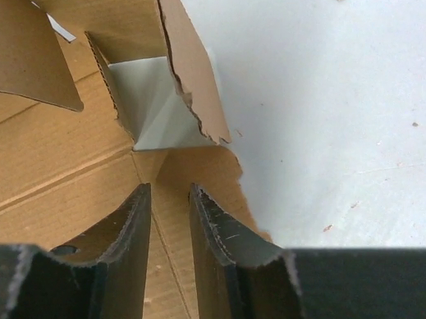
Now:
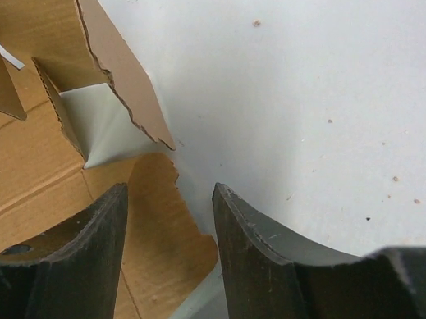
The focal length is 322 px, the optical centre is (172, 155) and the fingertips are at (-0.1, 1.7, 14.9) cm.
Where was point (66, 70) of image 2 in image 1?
[119, 43]
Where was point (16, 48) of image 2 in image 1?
[69, 23]
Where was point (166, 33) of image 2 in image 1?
[231, 1]
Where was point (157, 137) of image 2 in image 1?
[218, 137]
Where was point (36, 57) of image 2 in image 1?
[89, 31]
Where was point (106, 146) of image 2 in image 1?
[158, 127]
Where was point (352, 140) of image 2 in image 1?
out of view
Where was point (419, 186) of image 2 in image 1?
out of view
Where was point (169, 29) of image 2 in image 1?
out of view
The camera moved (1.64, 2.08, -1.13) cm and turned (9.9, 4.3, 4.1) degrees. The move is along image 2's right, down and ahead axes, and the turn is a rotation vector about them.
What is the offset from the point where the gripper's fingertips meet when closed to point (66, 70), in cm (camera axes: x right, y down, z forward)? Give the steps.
Match in image 1: (119, 43)
Lens distortion: small
With the camera's turn undone = (119, 43) rotated by (-9.9, -4.3, -4.1) degrees = (91, 106)
Parallax in y = 106 - 70 = 36 px
Pixels from centre = 106 - 155 = -49 px
Depth = (focal length * move down - pixels from centre * move ahead) / parallax = (322 * 2.08 - (-49) * (-1.13)) / 36 = (669.76 - 55.37) / 36 = 614.39 / 36 = 17.1 cm
Right of the camera = (x - centre x) * depth / focal length = (66 - 172) * 17.1 / 322 = -5.6 cm
Down from the camera = (y - centre y) * depth / focal length = (70 - 155) * 17.1 / 322 = -4.5 cm
Offset = (right, down, depth) - fingertips = (-5.6, -4.5, 17.1) - (-0.1, 1.7, 14.9) = (-5.5, -6.2, 2.2) cm
Between the fingers? no
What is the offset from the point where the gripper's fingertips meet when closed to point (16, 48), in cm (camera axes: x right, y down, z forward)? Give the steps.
Match in image 1: (69, 23)
Lens distortion: small
With the camera's turn undone = (69, 23) rotated by (-9.9, -4.3, -4.1) degrees = (41, 90)
Parallax in y = 90 - 48 = 42 px
Pixels from centre = 90 - 155 = -65 px
Depth = (focal length * move down - pixels from centre * move ahead) / parallax = (322 * 2.08 - (-65) * (-1.13)) / 42 = (669.76 - 73.45) / 42 = 596.31 / 42 = 14.2 cm
Right of the camera = (x - centre x) * depth / focal length = (16 - 172) * 14.2 / 322 = -6.9 cm
Down from the camera = (y - centre y) * depth / focal length = (48 - 155) * 14.2 / 322 = -4.7 cm
Offset = (right, down, depth) - fingertips = (-6.9, -4.7, 14.2) - (-0.1, 1.7, 14.9) = (-6.8, -6.4, -0.7) cm
Between the fingers? no
